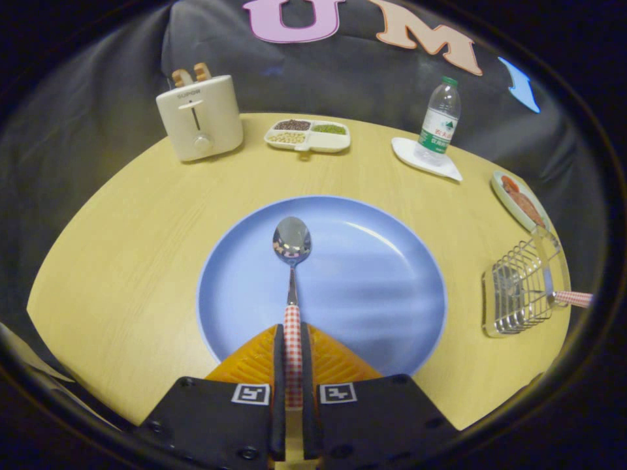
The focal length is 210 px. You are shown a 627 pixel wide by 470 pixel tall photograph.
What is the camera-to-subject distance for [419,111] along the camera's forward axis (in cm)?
46.6

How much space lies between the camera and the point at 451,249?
0.764 feet

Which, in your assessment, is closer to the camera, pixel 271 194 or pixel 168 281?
pixel 168 281

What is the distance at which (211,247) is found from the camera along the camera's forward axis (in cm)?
21.9

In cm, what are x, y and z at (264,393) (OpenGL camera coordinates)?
(-1.6, -6.8, -5.6)

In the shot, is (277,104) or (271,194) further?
(277,104)

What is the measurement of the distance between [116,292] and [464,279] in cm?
42.1

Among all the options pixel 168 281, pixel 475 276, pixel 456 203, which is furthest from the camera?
pixel 456 203

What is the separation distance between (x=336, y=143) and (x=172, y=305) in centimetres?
37.8

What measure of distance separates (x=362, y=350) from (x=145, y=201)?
1.245ft

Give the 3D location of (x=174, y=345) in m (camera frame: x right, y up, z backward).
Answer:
(-0.127, -0.118, -0.142)

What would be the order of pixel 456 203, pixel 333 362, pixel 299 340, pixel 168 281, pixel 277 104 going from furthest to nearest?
pixel 277 104, pixel 456 203, pixel 168 281, pixel 299 340, pixel 333 362

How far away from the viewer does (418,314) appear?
0.158m

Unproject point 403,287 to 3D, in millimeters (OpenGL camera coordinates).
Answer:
(86, -55, -184)

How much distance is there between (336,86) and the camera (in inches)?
18.36

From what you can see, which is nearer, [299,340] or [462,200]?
[299,340]

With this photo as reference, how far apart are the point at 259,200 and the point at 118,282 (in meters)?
0.227

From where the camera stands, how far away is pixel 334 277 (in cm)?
19.2

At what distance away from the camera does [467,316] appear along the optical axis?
17.5 cm

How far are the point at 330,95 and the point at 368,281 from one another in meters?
0.600

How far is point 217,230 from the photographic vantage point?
0.235m

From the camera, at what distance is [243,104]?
0.547m

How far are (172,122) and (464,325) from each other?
51.9 centimetres
